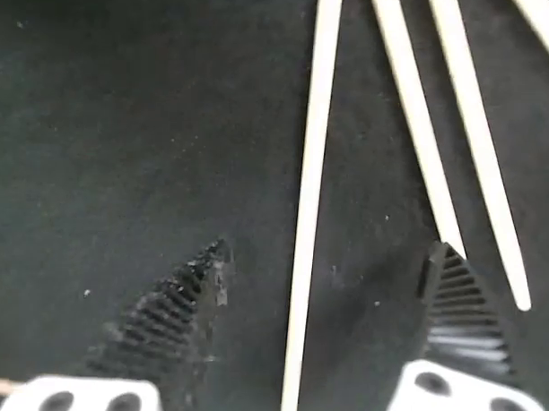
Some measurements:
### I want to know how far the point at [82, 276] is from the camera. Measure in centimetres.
Approx. 12.5 cm.

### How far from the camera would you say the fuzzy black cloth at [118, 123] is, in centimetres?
Approx. 11.2 cm.

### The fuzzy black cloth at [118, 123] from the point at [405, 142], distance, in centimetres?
Approx. 8.3 cm.

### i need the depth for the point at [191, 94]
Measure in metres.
Approx. 0.112 m.

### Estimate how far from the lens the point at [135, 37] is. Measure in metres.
Approx. 0.105 m.

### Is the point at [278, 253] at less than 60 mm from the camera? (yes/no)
No.

